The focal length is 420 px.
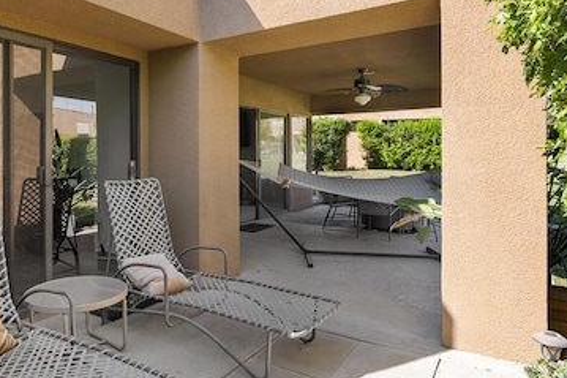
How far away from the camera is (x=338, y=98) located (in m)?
11.1

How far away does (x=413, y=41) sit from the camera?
591cm

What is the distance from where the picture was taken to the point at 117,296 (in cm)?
301

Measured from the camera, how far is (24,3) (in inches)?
119

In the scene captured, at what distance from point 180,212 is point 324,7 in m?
2.60

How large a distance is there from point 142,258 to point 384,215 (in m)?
5.35

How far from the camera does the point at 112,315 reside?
152 inches

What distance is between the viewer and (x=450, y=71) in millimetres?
3450

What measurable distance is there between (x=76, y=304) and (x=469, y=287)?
2893mm

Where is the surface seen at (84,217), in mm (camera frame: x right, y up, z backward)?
(-2452, -350, -4861)

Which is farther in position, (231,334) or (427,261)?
(427,261)

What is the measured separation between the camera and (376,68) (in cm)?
774

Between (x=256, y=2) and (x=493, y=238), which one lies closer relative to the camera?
(x=493, y=238)

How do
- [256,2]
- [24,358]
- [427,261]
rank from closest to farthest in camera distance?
[24,358] → [256,2] → [427,261]

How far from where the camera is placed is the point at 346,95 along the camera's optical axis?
1061cm

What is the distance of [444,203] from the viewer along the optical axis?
3.60 metres

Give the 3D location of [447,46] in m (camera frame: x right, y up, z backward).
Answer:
(1.23, 1.11, -3.44)

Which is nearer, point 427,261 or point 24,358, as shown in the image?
point 24,358

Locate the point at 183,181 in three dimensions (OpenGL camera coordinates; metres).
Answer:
(-1.14, 0.10, -4.62)

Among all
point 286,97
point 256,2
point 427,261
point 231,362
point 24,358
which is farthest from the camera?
point 286,97

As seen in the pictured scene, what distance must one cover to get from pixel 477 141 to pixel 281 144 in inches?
272

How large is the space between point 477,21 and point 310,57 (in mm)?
3533

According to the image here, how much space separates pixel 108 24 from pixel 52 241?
7.15 ft
